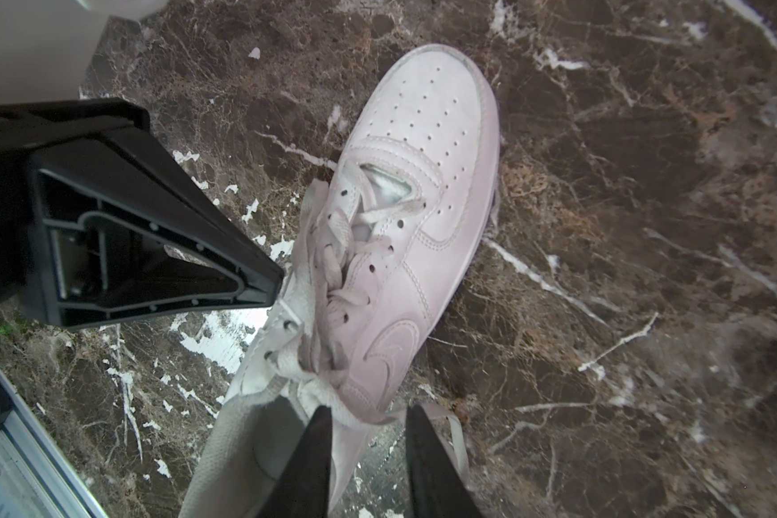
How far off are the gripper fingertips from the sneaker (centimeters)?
Around 8.6 centimeters
